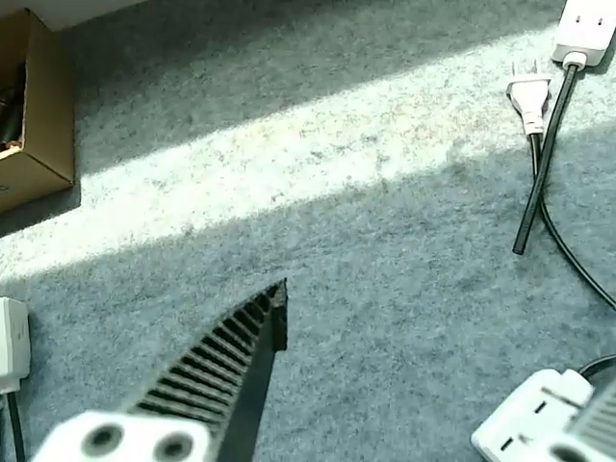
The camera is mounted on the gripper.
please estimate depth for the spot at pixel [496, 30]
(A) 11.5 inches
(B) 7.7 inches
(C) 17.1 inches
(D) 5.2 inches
(A)
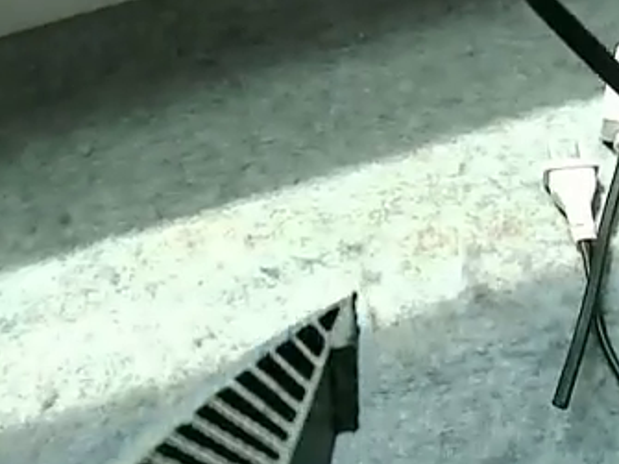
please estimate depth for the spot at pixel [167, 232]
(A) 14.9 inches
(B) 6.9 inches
(A)
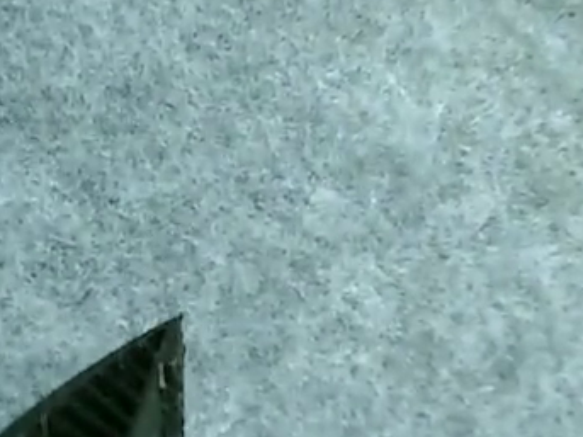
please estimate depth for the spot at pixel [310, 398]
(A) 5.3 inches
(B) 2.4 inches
(A)
